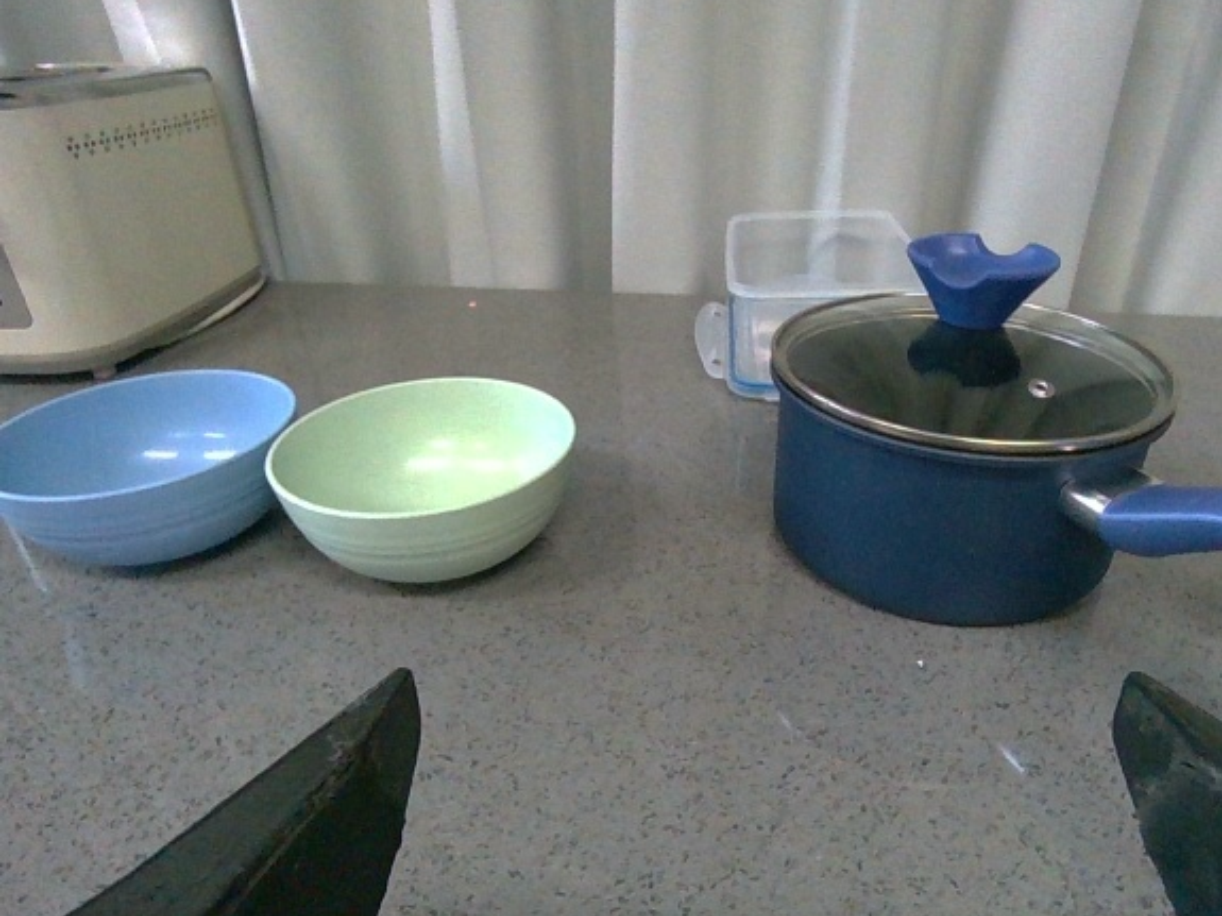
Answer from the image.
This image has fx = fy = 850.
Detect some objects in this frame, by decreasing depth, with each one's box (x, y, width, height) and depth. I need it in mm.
1. clear plastic container: [695, 210, 227, 190], 721 mm
2. beige toaster: [0, 66, 264, 308], 577 mm
3. blue bowl: [0, 370, 295, 195], 434 mm
4. green bowl: [266, 378, 310, 204], 432 mm

